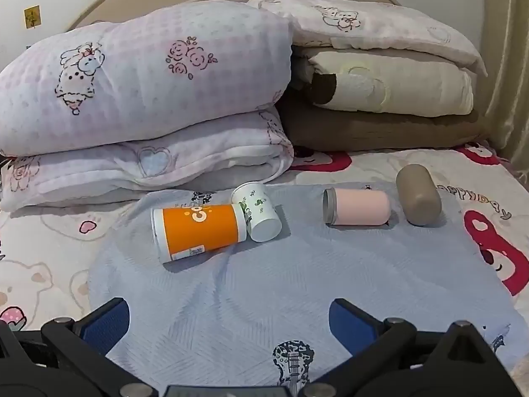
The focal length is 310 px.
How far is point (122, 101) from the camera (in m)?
0.49
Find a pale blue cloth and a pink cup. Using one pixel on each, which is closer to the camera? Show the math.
Pale blue cloth: at (243, 300), depth ~ 41.8 cm
Pink cup: at (356, 207), depth ~ 47.2 cm
Comparison: 41.8 < 47.2
Answer: pale blue cloth
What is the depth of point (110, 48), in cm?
46.9
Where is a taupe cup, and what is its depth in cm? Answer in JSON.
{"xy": [418, 201], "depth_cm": 46.0}
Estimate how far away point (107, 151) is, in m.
0.58
